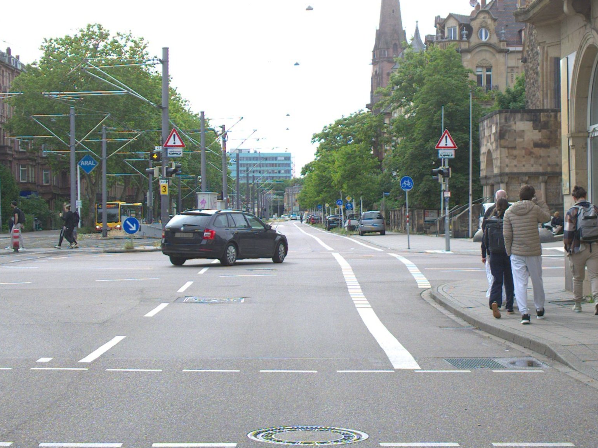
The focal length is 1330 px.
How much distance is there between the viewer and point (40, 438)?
8.63 m

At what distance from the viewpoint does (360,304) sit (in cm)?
2207

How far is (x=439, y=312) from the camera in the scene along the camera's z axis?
20845 millimetres

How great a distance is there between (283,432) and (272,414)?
0.77 m

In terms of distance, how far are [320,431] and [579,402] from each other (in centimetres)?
255

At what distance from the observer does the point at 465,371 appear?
40.8 feet

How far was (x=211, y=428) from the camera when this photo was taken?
8.97 meters

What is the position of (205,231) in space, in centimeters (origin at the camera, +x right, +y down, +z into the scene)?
(-235, 19, 3345)

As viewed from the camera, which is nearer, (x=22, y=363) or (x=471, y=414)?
(x=471, y=414)

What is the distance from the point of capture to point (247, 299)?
22.6 meters

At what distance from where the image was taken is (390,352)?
14198 millimetres

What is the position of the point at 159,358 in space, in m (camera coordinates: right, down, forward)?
(-1.42, 1.36, 13.49)

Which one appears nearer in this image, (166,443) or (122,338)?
(166,443)

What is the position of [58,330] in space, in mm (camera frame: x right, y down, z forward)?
(-2967, 1309, 16413)

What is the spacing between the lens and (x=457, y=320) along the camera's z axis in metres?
19.4

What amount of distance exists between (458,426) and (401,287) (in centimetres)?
1709

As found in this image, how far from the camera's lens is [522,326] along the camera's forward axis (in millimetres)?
17165

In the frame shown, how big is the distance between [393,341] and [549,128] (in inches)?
2283

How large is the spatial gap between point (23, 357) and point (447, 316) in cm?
838

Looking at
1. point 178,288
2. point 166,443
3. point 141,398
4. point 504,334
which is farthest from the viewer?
point 178,288

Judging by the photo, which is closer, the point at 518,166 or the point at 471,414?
the point at 471,414

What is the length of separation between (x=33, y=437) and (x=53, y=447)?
298 mm

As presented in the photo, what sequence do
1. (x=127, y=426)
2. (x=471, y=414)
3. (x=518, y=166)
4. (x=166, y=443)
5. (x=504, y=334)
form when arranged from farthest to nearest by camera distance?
1. (x=518, y=166)
2. (x=504, y=334)
3. (x=471, y=414)
4. (x=127, y=426)
5. (x=166, y=443)
